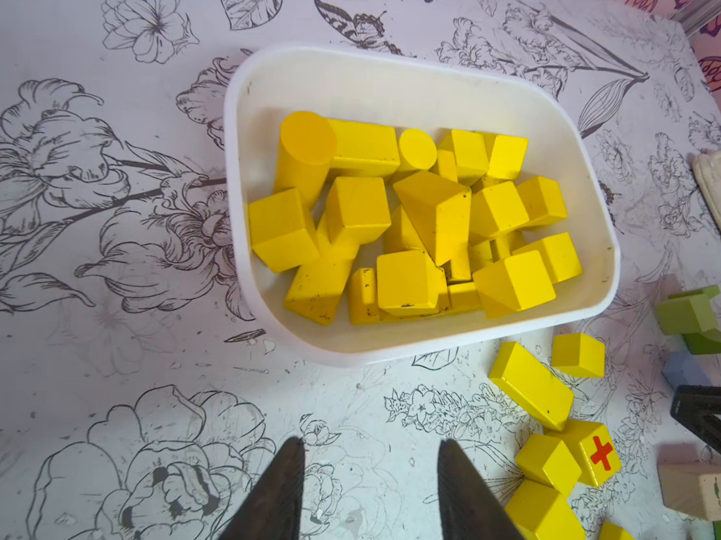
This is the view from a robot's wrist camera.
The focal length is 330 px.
**Question:** From the jaws, how far left or right is the red cross (centimeters)? Format: JSON Count right as positive.
**Answer:** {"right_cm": 15.8}

**Question:** From the jaws, how far left or right is the yellow cube seen at (284, 242) (centimeters)? Format: JSON Count right as positive.
**Answer:** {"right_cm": -4.7}

**Question:** From the jaws, how far left or right is the yellow block seen at (520, 376) (centimeters)? Format: JSON Positive means right.
**Answer:** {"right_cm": 10.4}

**Question:** From the jaws, how far left or right is the white tub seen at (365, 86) (centimeters)? Format: JSON Use signs: + is right.
**Answer:** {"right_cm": -0.5}

**Question:** From the wrist camera's point of view, how high or low is the white tub relative to the gripper's aim (centimeters)? Format: JSON Positive means up.
**Answer:** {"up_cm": 9.3}

**Question:** What forward advance puts the fingertips level with the white tub (centimeters)? Format: JSON
**Answer:** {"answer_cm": 17.1}

**Question:** how far ahead of the gripper tips is the yellow cube seen at (284, 242) along its axis
Measure in centimeters. Format: JSON
**Answer:** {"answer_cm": 9.8}

